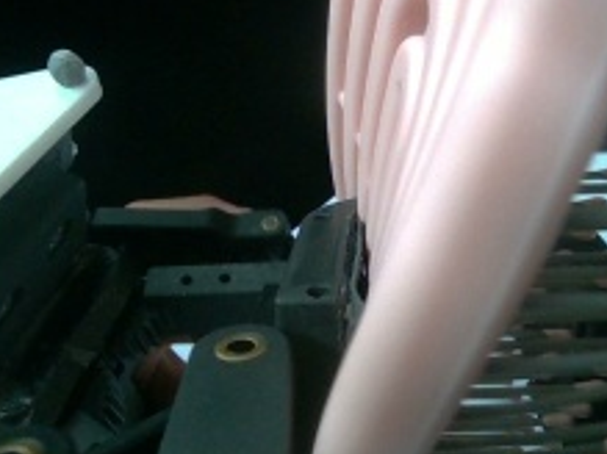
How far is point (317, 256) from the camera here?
0.303 feet

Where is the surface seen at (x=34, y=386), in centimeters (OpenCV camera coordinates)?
(-6.2, 3.7, 14.9)

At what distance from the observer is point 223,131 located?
38.98 inches

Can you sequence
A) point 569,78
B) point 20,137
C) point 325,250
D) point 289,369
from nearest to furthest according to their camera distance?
point 569,78 < point 289,369 < point 325,250 < point 20,137

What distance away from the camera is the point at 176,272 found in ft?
0.554

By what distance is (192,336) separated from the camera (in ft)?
0.561

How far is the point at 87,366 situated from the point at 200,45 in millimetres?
858

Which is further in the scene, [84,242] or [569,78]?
[84,242]

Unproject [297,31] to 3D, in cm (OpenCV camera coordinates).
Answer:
(-0.6, -31.6, 97.7)

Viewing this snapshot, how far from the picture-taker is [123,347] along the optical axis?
163 millimetres

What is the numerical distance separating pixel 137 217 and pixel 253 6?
2.763 ft

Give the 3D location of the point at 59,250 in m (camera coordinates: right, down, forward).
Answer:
(-0.060, 0.006, 0.158)

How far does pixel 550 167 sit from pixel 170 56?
3.140 feet

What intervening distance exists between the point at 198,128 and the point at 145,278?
83.5cm

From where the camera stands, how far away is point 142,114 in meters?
0.955

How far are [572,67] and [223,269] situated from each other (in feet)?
0.451

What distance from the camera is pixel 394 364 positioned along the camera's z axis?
51 millimetres

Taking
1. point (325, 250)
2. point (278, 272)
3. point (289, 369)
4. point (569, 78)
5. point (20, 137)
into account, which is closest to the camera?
point (569, 78)

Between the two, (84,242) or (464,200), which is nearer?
(464,200)

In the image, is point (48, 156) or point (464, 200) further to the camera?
point (48, 156)

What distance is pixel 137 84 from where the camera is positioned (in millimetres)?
941

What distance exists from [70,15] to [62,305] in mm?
844

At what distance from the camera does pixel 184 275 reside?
0.550 feet
